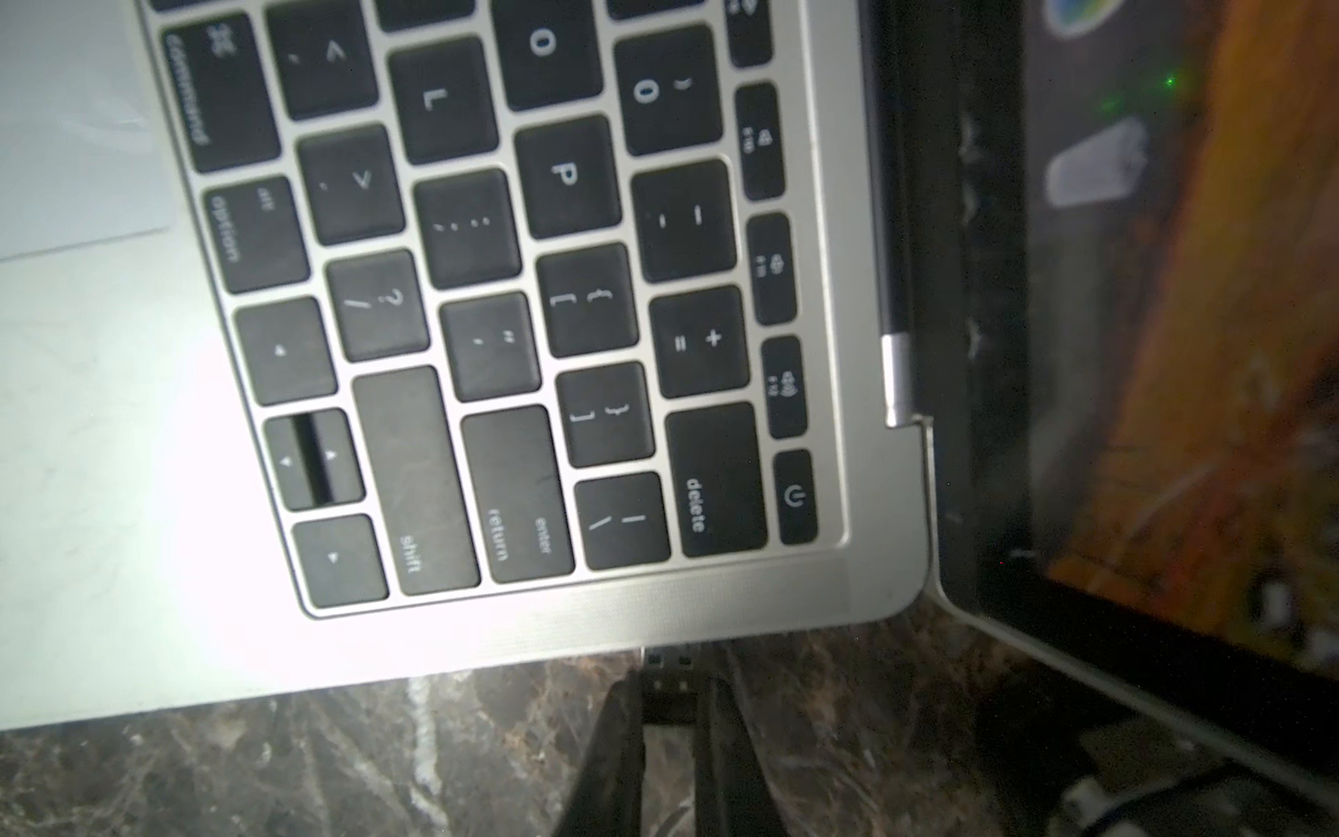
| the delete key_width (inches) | 0.6 |
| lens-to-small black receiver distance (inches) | 3.7 |
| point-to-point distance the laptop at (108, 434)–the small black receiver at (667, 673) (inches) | 4.3 |
